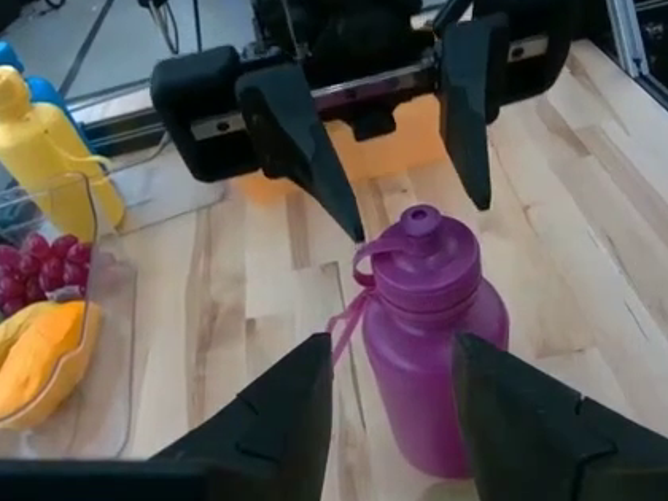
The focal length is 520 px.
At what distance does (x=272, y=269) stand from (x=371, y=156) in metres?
0.15

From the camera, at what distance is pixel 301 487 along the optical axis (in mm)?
69

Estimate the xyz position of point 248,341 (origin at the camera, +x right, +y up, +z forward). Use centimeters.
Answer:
(-7.1, -7.6, 43.2)

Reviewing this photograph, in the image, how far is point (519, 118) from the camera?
0.56m

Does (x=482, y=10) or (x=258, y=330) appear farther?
(x=258, y=330)

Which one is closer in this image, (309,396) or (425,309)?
(309,396)

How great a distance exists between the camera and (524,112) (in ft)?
1.87

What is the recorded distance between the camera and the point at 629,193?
45.4 centimetres

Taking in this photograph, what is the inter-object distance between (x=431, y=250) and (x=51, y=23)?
15.996 ft

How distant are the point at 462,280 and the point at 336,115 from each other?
0.10 meters

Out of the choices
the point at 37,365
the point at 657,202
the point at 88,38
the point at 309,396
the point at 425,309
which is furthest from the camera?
the point at 88,38

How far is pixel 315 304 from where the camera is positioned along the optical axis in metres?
0.44

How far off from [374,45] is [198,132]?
0.09 m

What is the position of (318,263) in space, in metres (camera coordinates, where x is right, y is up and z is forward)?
(-0.014, -0.012, 0.477)

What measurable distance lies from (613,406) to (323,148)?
0.27 metres

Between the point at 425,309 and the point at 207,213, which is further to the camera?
the point at 207,213

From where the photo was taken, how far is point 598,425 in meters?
0.07

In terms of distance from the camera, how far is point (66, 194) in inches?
19.70

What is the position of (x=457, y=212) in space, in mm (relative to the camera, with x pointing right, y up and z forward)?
(117, 36, 485)

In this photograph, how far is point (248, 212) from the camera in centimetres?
55.1

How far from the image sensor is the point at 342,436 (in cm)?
35.7

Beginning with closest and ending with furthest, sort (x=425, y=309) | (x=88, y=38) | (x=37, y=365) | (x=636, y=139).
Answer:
(x=425, y=309)
(x=37, y=365)
(x=636, y=139)
(x=88, y=38)

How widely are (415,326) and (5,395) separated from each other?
0.34 meters
